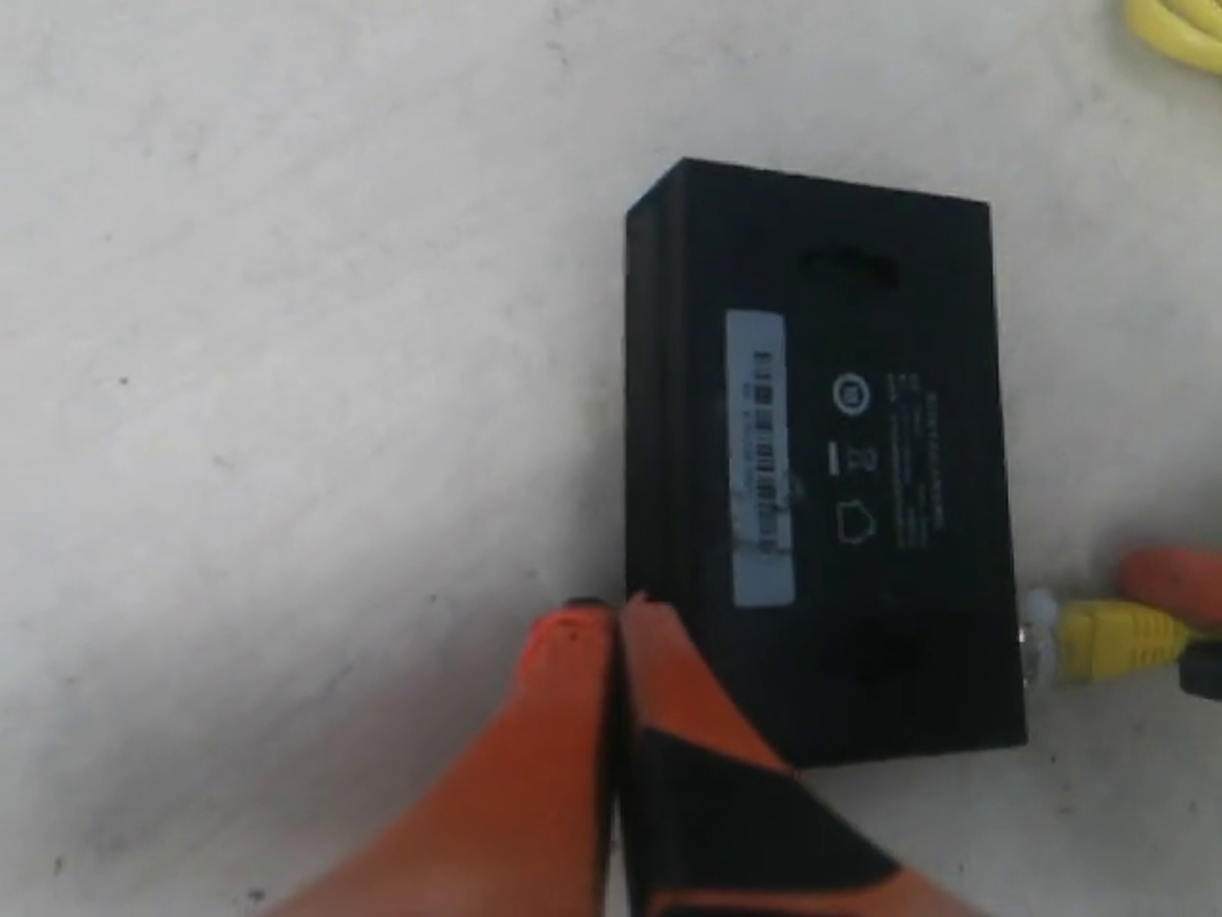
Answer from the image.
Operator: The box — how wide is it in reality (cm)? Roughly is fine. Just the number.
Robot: 6
